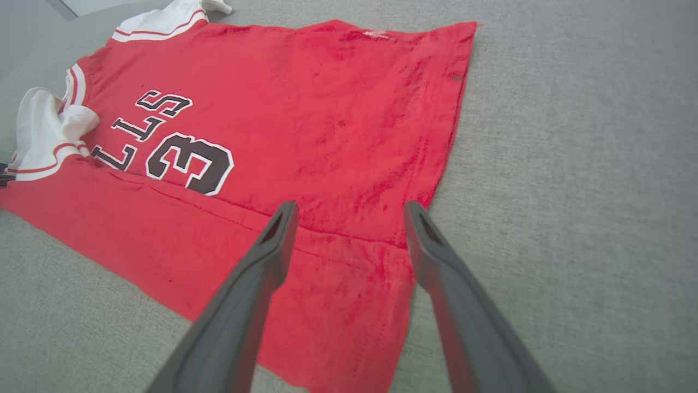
1. Tell which is farther away: the spot at [398, 314] or the garment located at [327, 109].
the garment located at [327, 109]
2. What's the camera's distance to the spot at [312, 126], in cm?
~19.5 cm
3. Of the spot at [205, 112] and the spot at [440, 110], is the latter farther from the camera?
no
4. Could you estimate how far the spot at [476, 81] is from the camera, in cm?
~18.7 cm
5. What's the camera depth reading for the spot at [507, 23], in cm?
~21.2 cm
6. How far is the garment located at [327, 109] away from the spot at [507, 23], in cm?
~16.7 cm
